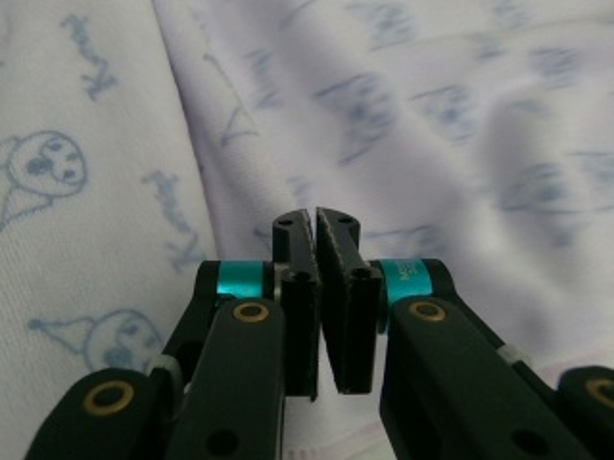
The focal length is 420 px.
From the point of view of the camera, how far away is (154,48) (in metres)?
0.16

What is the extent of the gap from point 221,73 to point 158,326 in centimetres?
10.4

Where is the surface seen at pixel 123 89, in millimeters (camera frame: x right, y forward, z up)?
(-69, 150, 53)

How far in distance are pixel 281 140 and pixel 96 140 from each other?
70 mm

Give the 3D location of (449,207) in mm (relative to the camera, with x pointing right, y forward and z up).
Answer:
(55, 167, 9)

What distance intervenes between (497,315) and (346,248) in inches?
3.58

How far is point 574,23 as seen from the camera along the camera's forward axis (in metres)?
0.21

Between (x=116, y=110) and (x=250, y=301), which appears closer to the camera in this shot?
(x=250, y=301)

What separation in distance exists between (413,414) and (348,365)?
0.063 feet

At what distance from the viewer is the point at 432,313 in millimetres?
76

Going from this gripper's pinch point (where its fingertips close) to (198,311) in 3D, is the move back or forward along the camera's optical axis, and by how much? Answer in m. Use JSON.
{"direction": "back", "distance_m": 0.033}

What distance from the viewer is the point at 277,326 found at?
0.07m

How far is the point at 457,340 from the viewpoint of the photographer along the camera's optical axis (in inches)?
2.68

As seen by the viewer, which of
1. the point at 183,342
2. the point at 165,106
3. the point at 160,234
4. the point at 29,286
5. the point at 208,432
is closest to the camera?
the point at 208,432

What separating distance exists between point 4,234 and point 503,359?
0.13 m

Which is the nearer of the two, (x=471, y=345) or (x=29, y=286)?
(x=471, y=345)

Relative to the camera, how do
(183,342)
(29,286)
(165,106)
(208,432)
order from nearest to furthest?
(208,432) < (183,342) < (29,286) < (165,106)

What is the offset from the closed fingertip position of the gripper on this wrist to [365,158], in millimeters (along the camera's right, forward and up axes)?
(25, 57, 35)

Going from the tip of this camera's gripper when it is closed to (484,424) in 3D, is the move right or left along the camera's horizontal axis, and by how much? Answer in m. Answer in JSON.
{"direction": "right", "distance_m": 0.023}

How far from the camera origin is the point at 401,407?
2.91 inches

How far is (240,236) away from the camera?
0.494ft

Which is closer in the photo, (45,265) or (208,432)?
(208,432)

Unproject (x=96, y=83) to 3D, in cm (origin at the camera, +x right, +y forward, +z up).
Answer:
(-7.8, 14.7, 5.4)

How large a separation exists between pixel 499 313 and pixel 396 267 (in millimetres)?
85

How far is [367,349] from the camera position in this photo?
0.282 ft

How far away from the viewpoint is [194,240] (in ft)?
0.45

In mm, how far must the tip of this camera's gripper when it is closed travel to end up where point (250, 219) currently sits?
43
